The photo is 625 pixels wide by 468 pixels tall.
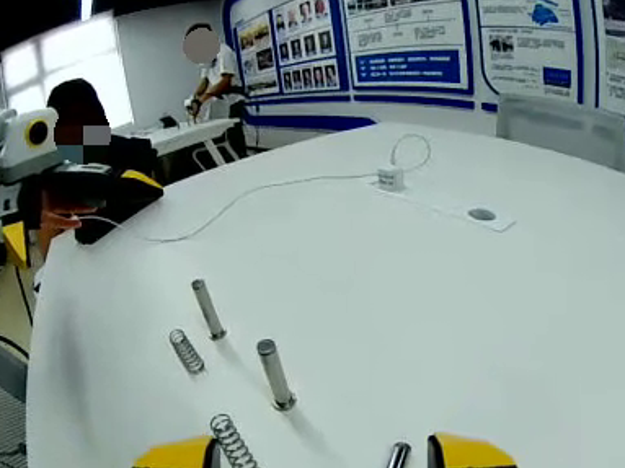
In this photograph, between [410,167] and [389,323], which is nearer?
[389,323]

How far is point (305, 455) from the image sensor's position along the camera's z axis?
17.8 centimetres

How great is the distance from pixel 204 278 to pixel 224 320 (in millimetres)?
93

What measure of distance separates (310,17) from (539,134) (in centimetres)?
288.3

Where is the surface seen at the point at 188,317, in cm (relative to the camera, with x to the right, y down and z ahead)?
(-12.6, 8.1, 32.4)

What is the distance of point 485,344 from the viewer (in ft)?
0.778

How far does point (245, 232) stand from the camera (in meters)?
0.490

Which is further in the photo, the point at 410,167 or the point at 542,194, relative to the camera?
the point at 410,167

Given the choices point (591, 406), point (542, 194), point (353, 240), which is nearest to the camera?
point (591, 406)

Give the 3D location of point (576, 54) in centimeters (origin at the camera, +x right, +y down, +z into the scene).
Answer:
(143.5, -107.5, 129.7)

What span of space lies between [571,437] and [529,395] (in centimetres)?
4.7

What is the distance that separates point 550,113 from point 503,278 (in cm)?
81.5

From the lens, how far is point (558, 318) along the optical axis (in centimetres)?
24.3

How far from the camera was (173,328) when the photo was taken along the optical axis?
0.310 m

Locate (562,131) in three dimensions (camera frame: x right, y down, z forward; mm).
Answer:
(724, -331, 787)

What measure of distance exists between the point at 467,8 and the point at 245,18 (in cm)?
311.3

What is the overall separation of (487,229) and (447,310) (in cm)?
18.2

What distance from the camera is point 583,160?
70.5 cm

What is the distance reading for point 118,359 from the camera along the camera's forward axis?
0.906 ft

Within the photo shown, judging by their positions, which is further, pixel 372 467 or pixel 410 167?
pixel 410 167

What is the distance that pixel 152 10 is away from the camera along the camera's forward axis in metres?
3.688

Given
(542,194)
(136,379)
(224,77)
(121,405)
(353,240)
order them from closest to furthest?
(121,405) < (136,379) < (353,240) < (542,194) < (224,77)

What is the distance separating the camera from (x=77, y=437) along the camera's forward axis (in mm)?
192
